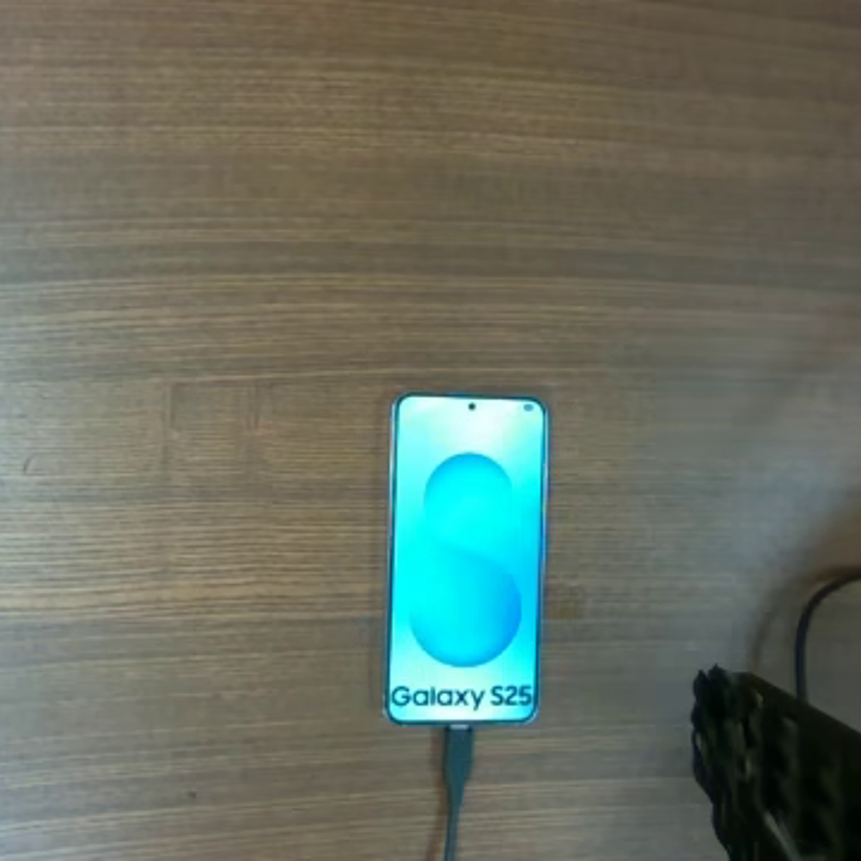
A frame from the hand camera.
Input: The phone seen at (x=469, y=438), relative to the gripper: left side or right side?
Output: right
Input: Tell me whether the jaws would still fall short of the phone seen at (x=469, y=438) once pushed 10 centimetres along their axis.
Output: yep
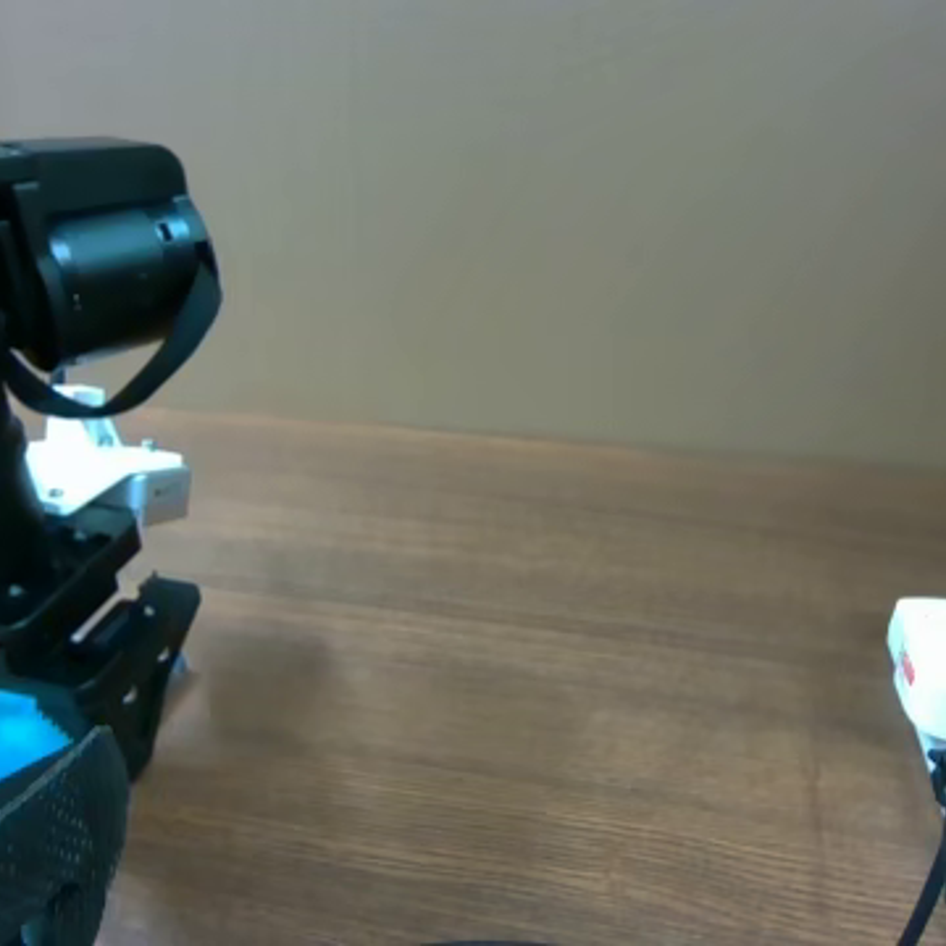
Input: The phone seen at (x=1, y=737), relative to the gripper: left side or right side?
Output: left
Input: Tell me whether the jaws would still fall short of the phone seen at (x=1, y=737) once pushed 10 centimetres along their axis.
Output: yep
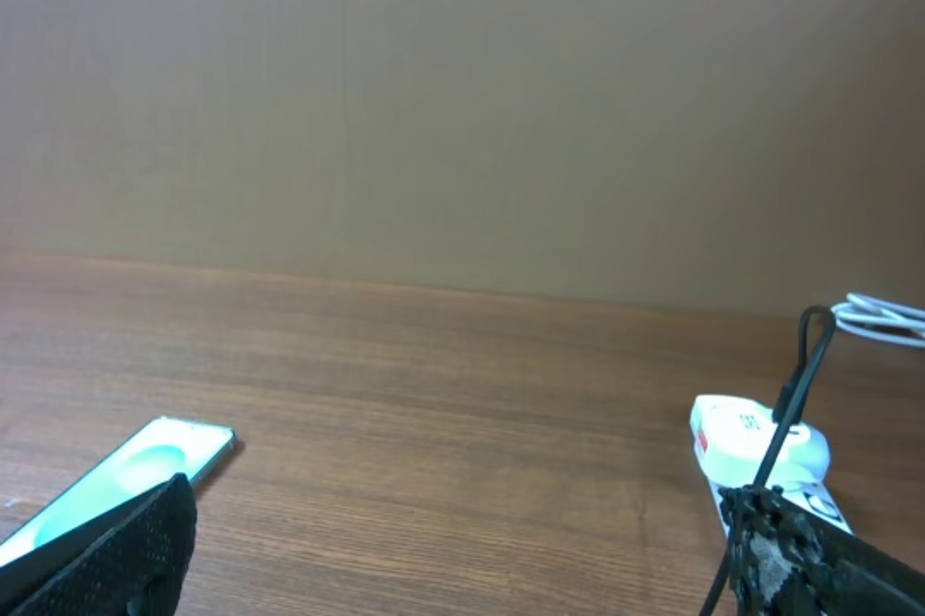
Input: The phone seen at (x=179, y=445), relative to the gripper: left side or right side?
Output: left
